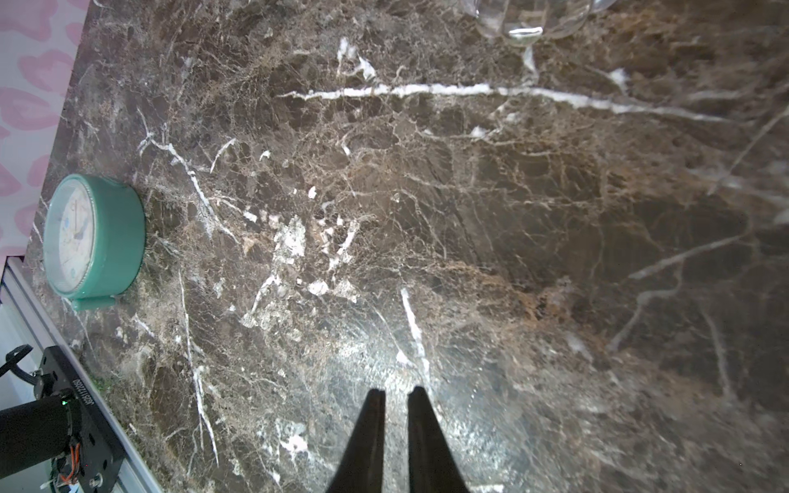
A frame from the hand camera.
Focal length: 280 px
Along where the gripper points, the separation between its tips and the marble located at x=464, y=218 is 3.8 in.
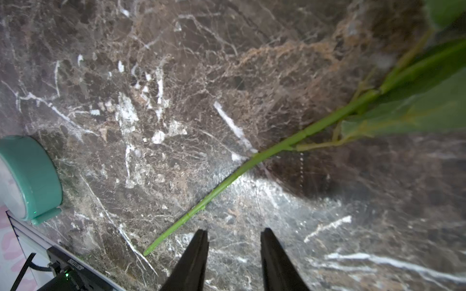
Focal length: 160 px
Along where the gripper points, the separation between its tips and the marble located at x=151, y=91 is 3.4 in.
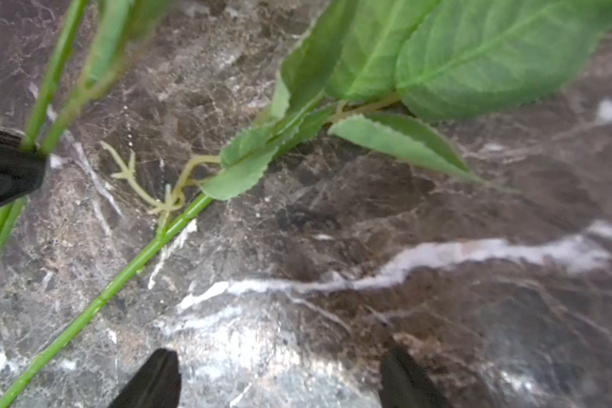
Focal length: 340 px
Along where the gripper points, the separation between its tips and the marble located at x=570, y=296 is 0.6 in.
